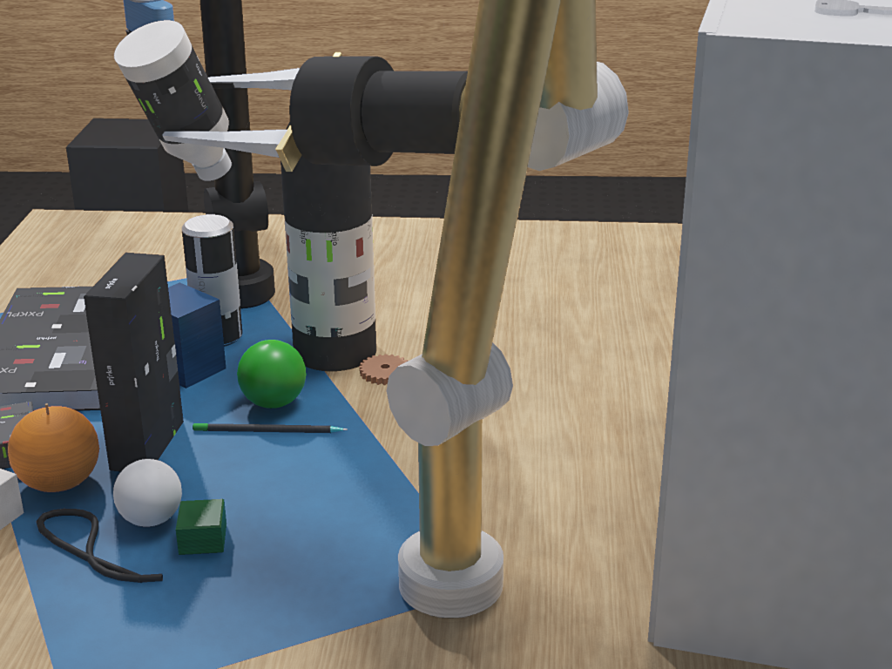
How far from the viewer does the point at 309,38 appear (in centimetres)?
368.4

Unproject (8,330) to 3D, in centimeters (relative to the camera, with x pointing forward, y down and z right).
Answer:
(140.4, -0.4, -46.2)

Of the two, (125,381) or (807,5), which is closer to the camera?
(807,5)

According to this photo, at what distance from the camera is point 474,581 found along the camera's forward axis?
1.01 metres

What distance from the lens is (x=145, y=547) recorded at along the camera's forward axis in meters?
1.11

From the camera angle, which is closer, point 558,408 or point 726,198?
point 726,198

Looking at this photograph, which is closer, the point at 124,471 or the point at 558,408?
the point at 124,471

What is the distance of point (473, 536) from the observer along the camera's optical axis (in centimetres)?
101.4

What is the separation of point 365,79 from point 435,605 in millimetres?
400

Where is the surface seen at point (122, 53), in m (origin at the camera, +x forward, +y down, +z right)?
(1.033, -0.218, -0.251)

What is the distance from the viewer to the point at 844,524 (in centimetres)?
90.6

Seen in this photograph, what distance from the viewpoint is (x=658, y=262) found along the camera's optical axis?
1602mm

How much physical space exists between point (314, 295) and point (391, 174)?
2566 millimetres

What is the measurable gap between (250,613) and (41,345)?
18.93 inches

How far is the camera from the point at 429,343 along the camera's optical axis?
3.064 ft

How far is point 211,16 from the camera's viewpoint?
1345mm

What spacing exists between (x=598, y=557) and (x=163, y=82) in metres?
0.51
